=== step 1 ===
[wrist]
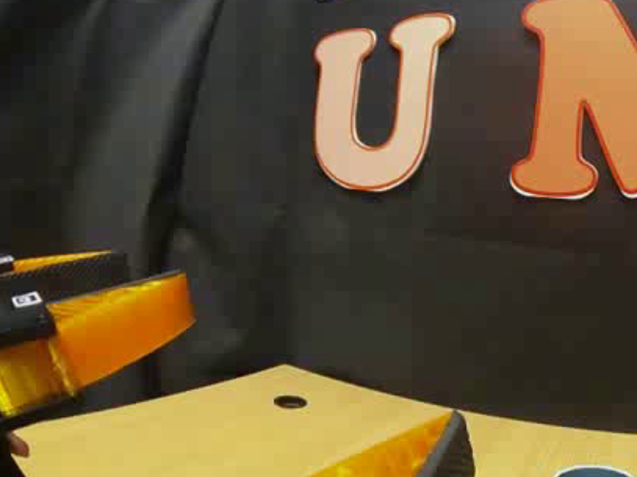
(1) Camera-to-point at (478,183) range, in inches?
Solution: 26.0 in
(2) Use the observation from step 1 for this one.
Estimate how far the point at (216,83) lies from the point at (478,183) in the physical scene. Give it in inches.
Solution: 21.1 in
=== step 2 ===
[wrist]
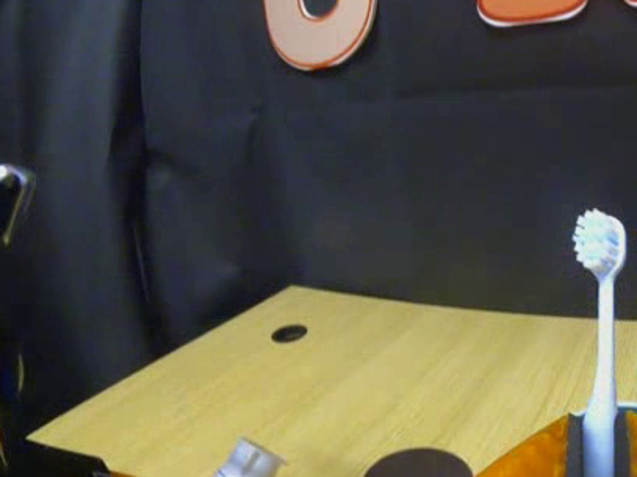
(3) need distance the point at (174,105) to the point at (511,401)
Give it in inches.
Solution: 27.4 in
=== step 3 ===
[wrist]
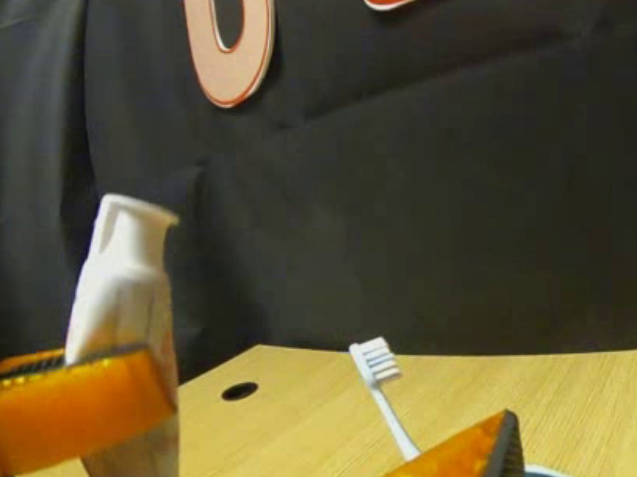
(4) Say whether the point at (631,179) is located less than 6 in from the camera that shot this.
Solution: no
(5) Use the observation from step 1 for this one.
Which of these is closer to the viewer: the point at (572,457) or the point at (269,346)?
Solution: the point at (572,457)
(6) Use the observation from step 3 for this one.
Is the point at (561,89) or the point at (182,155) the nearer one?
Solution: the point at (561,89)
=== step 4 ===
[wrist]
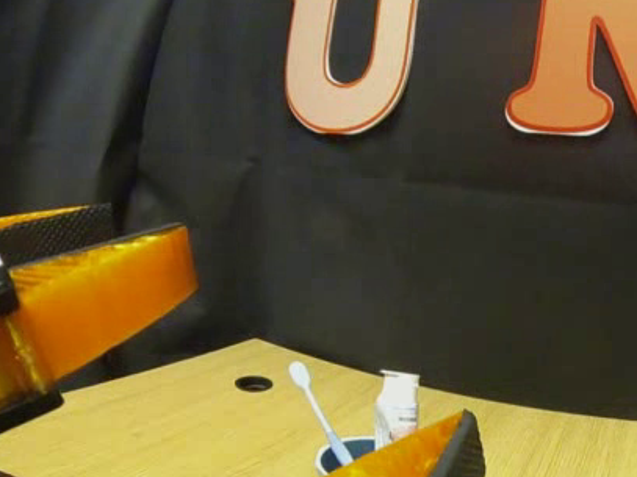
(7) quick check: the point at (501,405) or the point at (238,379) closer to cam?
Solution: the point at (501,405)
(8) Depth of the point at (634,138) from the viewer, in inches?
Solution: 15.5 in
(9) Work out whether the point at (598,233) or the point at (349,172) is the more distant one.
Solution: the point at (349,172)
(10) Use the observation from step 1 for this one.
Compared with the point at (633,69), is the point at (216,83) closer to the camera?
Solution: no
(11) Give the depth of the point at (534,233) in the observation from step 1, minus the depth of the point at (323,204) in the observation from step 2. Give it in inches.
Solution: -6.3 in
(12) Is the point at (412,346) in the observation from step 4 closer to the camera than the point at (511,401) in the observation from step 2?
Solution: no
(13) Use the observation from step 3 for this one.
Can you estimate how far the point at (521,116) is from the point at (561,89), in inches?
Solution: 1.7 in
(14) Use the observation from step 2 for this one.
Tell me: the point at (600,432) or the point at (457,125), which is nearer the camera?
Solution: the point at (600,432)
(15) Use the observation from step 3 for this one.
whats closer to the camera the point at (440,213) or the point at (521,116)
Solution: the point at (521,116)
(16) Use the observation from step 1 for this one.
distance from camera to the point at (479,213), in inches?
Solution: 26.2 in
